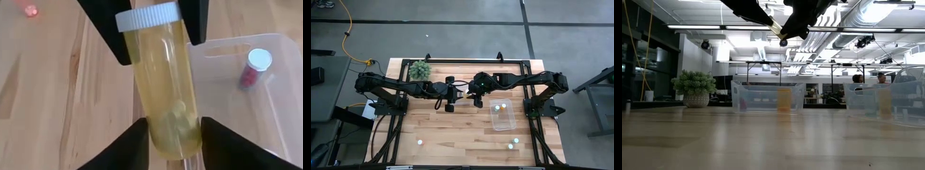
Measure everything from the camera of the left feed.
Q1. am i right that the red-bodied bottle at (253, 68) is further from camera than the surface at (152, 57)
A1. yes

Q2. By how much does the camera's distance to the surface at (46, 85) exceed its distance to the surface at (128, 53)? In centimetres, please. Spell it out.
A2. twenty-five centimetres

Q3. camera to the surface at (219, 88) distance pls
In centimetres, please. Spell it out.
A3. thirty-two centimetres

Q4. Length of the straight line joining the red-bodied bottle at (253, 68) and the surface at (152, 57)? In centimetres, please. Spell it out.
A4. twenty-two centimetres

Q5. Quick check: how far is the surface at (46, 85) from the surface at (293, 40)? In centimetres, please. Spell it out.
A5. thirty-eight centimetres

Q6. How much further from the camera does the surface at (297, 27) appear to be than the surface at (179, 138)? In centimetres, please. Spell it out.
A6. twenty-five centimetres

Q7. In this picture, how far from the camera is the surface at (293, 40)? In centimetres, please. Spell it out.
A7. thirty-four centimetres

